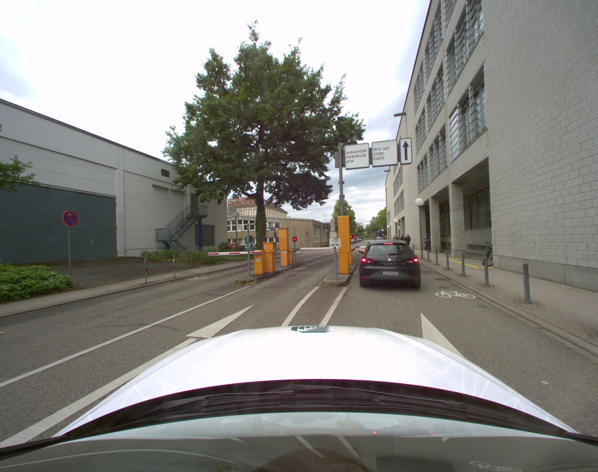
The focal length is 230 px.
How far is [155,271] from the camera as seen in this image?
41.1ft

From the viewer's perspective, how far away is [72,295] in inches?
304

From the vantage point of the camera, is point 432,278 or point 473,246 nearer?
point 432,278

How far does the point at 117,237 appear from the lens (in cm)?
1689

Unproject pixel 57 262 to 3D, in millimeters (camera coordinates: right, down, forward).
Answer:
(-13601, 1455, 13655)

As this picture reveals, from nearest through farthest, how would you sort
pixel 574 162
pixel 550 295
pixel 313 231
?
1. pixel 550 295
2. pixel 574 162
3. pixel 313 231

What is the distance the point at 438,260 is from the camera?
13627 mm

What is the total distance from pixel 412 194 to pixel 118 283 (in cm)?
2936

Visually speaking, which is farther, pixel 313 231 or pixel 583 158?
pixel 313 231

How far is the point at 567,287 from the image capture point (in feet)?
18.8

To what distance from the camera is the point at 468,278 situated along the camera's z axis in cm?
775

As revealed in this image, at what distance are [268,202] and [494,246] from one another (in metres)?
21.0

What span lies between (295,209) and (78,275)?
65.8ft

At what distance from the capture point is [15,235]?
12369mm

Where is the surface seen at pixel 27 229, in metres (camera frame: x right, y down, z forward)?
(-14.19, -0.36, 12.75)

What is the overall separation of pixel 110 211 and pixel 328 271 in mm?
15779

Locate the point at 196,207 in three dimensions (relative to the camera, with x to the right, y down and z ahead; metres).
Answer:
(-10.42, -2.92, 24.26)

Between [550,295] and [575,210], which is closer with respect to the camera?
[550,295]

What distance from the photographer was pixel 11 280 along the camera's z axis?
740 cm

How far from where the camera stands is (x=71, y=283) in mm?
8685

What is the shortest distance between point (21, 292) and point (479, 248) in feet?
83.7

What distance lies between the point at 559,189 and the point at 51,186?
22.4m

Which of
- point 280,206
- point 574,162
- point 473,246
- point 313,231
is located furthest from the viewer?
point 313,231
